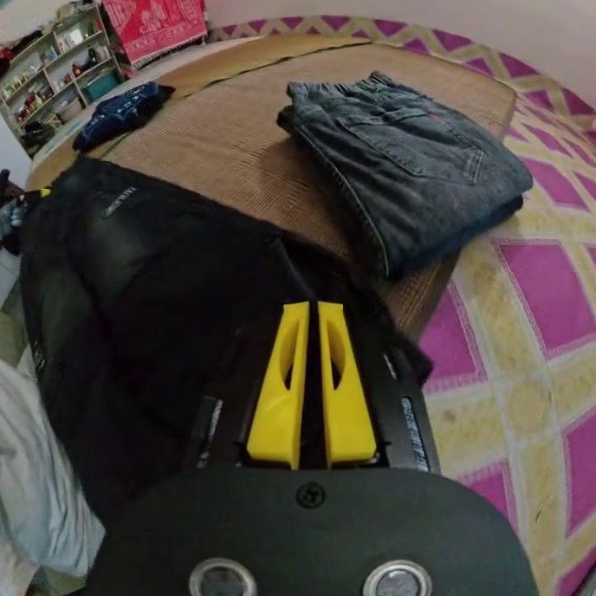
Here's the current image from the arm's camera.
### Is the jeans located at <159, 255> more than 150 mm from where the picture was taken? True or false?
true

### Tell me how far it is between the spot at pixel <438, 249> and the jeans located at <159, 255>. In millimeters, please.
about 338 mm

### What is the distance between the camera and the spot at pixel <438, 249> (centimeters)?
about 23.2 cm

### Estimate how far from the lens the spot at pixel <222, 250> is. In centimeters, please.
about 28.0 cm

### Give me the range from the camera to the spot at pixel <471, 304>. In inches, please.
about 9.2 in

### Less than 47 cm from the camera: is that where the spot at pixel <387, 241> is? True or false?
true

